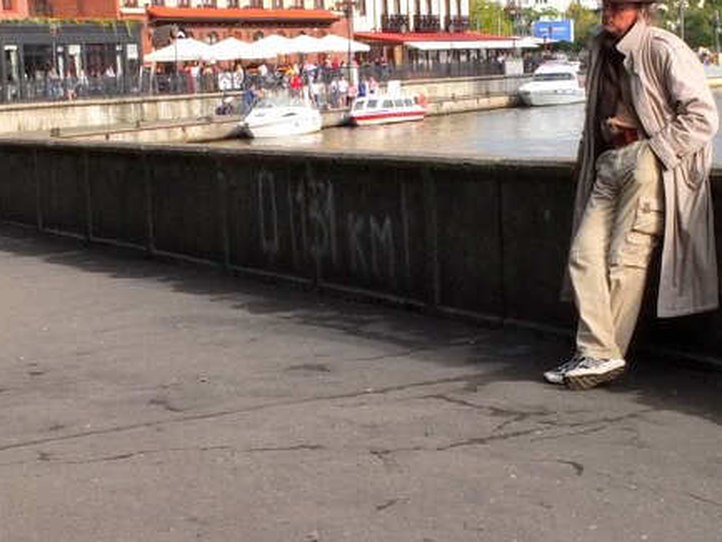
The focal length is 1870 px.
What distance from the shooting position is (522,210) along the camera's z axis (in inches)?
403

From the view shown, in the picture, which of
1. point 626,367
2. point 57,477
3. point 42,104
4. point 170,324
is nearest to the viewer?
point 57,477

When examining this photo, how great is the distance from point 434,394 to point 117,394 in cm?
157

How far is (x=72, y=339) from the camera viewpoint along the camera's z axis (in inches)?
433

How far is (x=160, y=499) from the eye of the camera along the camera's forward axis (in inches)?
265

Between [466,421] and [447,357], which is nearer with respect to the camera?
[466,421]

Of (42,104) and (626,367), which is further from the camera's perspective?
(42,104)

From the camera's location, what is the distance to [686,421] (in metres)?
7.69

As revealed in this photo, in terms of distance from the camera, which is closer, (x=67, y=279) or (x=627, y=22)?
(x=627, y=22)

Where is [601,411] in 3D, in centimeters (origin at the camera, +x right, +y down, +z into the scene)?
(103, 60, 797)

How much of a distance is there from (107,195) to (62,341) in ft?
18.6

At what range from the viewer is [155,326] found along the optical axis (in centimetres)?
1141

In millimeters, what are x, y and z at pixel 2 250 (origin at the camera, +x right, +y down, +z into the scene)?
(-3197, -178, 16759)

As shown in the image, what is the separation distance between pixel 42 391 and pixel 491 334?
8.40 feet

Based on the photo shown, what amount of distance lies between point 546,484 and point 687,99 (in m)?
2.29

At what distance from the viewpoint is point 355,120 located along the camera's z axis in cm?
7735

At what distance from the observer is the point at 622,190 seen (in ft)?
27.4

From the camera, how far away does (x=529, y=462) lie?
703 cm

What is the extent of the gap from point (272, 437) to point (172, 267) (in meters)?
7.21

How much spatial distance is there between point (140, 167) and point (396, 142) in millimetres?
54382

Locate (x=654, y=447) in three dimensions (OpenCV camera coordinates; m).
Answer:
(1.14, 0.68, 7.19)

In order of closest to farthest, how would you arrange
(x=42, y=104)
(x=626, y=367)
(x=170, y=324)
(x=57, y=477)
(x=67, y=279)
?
(x=57, y=477)
(x=626, y=367)
(x=170, y=324)
(x=67, y=279)
(x=42, y=104)

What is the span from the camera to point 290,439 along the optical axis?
769 centimetres
